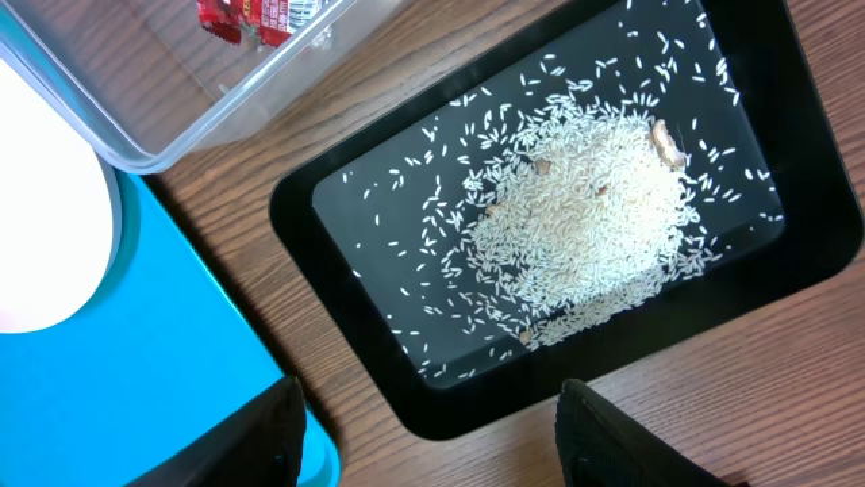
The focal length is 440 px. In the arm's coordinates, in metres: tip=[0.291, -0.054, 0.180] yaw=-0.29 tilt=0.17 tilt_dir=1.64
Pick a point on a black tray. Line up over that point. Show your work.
Black tray: at (803, 249)
Spot straight below the gripper: (448, 217)
Error right in the picture ≈ 0.208 m
Error up in the picture ≈ -0.013 m
Picture right, in the arm's axes = (cos(yaw), sin(yaw)) = (cos(-0.29), sin(-0.29)) = (0.958, -0.286)
Picture up, in the arm's axes = (-sin(yaw), cos(yaw)) = (0.286, 0.958)
Move = error right × picture right + error up × picture up = 0.208 × (0.958, -0.286) + (-0.013) × (0.286, 0.958) = (0.196, -0.072) m
Goal = tip + move = (0.291, -0.054) + (0.196, -0.072) = (0.487, -0.126) m
Length of the move = √(0.196² + (-0.072)²) = 0.209 m
Lined up already (within 0.02 m)? 0.209 ≥ 0.02, so no
